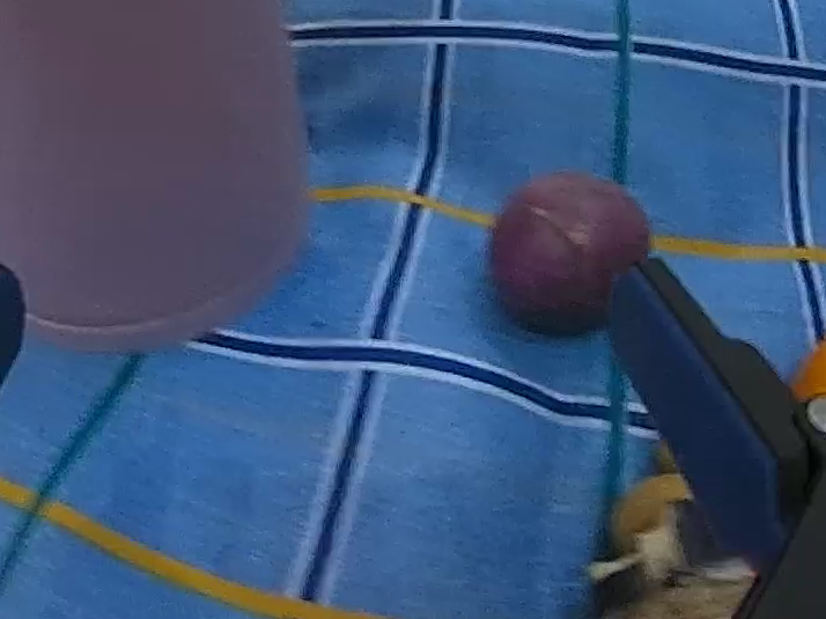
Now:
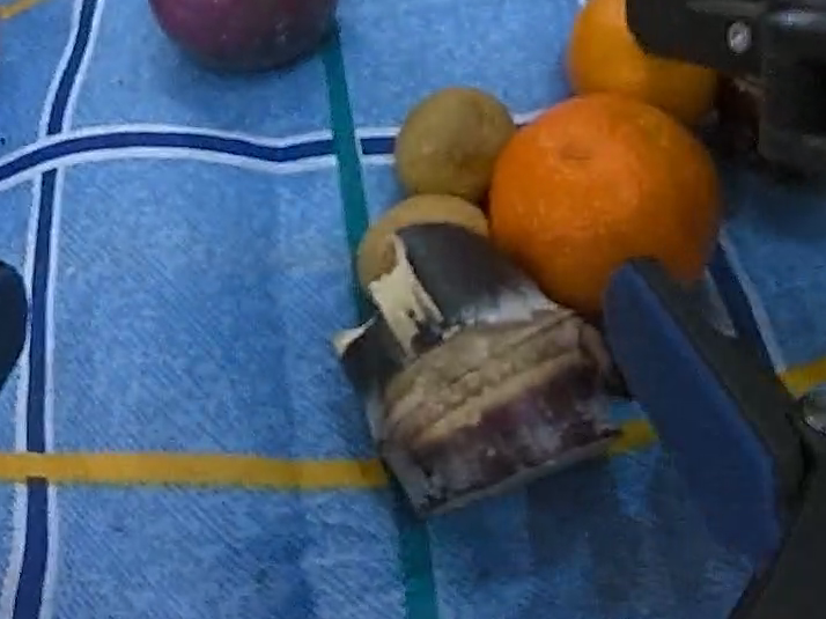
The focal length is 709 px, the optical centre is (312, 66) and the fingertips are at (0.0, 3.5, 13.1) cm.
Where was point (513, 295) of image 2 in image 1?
[732, 560]
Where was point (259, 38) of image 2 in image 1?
[572, 310]
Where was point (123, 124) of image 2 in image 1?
[443, 350]
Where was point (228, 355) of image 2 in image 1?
[501, 563]
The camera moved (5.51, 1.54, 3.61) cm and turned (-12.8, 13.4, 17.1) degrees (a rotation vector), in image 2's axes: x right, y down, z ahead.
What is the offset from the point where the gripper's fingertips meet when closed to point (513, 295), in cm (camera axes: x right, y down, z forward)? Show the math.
In image 1: (732, 560)
Lens distortion: too large to triangulate
Estimated depth: about 10.6 cm
Right of the camera: about 3.2 cm
Down from the camera: about 3.7 cm
From the fingertips = (right, down, depth) - fingertips = (3.2, 3.7, 10.6) - (0.0, 3.5, 13.1) = (3.2, 0.2, -2.5) cm
Between the fingers? maybe
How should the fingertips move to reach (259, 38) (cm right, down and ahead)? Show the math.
In image 1: (572, 310)
Lens distortion: too large to triangulate
Estimated depth: about 17.6 cm
Right of the camera = (x - centre x) * depth / focal length = (259 - 312) * 17.6 / 709 = -1.3 cm
Down from the camera = (y - centre y) * depth / focal length = (38 - 66) * 17.6 / 709 = -0.7 cm
From the fingertips = (right, down, depth) - fingertips = (-1.3, -0.7, 17.6) - (0.0, 3.5, 13.1) = (-1.3, -4.2, 4.5) cm
Between the fingers? no
